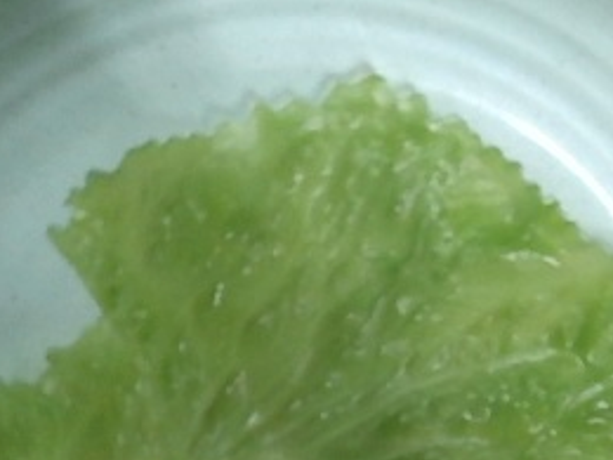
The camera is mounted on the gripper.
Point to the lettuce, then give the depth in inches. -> x=305, y=439, 5.8 inches
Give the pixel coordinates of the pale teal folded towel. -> No pale teal folded towel in this image
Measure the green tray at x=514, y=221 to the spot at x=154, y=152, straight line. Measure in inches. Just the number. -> No green tray in this image
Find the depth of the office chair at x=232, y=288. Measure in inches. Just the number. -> No office chair visible
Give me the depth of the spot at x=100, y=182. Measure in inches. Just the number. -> 6.0
